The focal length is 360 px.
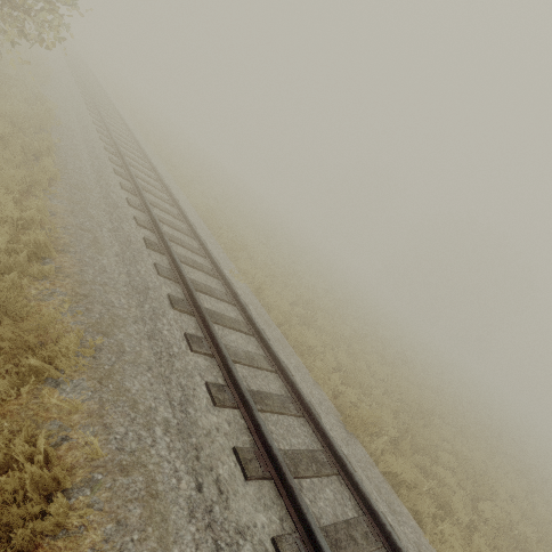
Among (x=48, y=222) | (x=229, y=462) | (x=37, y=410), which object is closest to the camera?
(x=37, y=410)

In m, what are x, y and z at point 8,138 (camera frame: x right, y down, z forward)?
(-6.14, -3.13, 8.96)

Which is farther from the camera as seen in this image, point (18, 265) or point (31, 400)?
point (18, 265)

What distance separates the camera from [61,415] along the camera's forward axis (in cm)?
375

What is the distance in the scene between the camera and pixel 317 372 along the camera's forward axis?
8.59 meters

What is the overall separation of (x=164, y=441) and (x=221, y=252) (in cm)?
885

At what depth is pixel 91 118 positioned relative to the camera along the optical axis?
1560 centimetres

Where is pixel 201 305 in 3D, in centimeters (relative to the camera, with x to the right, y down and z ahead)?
(-135, 55, 670)

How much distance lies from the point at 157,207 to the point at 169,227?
3.64 ft

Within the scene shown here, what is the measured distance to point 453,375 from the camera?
28229 millimetres

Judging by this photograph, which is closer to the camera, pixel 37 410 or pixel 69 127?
pixel 37 410

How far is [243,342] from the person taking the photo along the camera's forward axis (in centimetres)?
714

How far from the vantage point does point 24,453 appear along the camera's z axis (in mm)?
3148

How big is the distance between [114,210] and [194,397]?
18.7 ft

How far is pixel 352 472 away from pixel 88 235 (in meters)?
6.17

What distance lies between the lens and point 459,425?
1495 centimetres

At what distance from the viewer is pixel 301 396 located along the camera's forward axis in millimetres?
6316

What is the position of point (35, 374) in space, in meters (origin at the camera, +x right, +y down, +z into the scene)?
(-2.58, 1.08, 4.00)

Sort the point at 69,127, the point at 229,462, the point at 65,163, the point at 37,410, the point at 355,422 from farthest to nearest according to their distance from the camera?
the point at 69,127 → the point at 65,163 → the point at 355,422 → the point at 229,462 → the point at 37,410

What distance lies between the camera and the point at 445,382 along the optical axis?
77.7 feet
